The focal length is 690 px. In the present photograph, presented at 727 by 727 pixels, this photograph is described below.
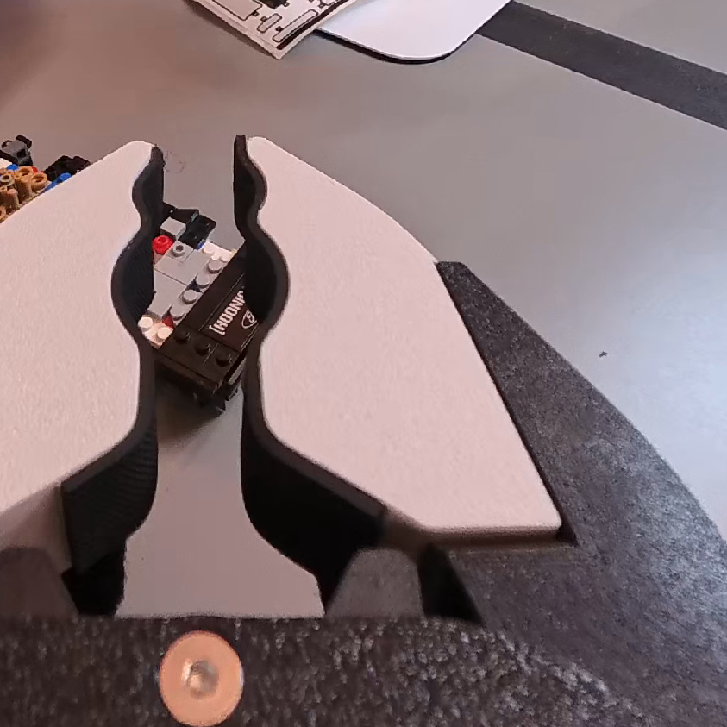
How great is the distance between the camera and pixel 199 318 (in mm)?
230

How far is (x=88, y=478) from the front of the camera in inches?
2.66

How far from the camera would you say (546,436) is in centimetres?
8.1

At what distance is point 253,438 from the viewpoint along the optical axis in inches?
2.98

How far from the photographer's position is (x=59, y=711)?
0.051 meters

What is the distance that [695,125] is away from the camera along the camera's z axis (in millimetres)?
358

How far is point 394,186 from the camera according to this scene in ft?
1.031

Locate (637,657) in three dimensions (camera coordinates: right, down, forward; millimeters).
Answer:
(20, 21, 68)

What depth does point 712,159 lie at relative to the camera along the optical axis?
34.6cm

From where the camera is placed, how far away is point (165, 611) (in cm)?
20.9
